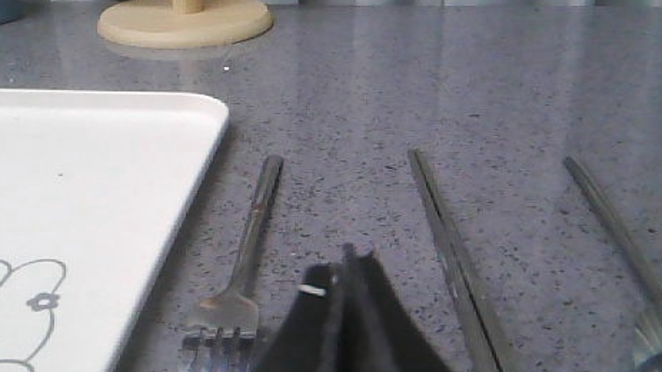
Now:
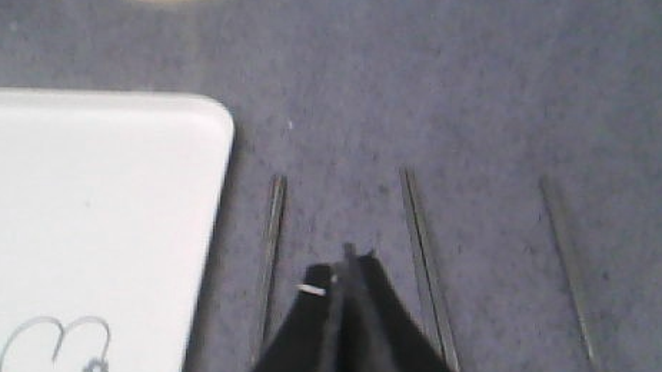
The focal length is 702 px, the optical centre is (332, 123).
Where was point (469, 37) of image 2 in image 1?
[476, 70]
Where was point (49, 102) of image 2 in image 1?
[34, 102]
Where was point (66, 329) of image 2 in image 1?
[15, 268]
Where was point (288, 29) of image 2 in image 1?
[289, 64]
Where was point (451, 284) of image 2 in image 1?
[471, 236]
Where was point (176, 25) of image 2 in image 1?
[176, 61]
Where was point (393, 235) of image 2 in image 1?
[403, 199]
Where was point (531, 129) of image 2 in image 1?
[548, 126]
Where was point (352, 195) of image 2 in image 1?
[355, 171]
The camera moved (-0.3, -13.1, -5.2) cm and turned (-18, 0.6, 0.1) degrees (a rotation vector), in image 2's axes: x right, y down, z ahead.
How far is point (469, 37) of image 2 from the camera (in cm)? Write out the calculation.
Match in image 1: (476, 70)
Lens distortion: small
With the camera's turn undone = (476, 70) rotated by (18, -0.6, -0.1) degrees = (479, -165)
Disparity in y = -165 − 37 = -202 px
Pixels from centre = -165 − 123 = -288 px
Depth = (focal length × move down − pixels from centre × move ahead) ÷ disparity = (702 × (-13.1) − (-288) × (-5.2)) ÷ (-202) = (-9196.2 − 1497.6) ÷ (-202) = -10693.8 ÷ (-202) = 52.9 cm
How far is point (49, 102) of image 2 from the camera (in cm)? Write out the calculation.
Match in image 1: (34, 102)
Lens distortion: small
With the camera's turn undone = (34, 102) rotated by (18, -0.6, -0.1) degrees = (6, -129)
Disparity in y = -129 − 102 = -231 px
Pixels from centre = -129 − 123 = -252 px
Depth = (focal length × move down − pixels from centre × move ahead) ÷ disparity = (702 × (-13.1) − (-252) × (-5.2)) ÷ (-231) = (-9196.2 − 1310.4) ÷ (-231) = -10506.6 ÷ (-231) = 45.5 cm
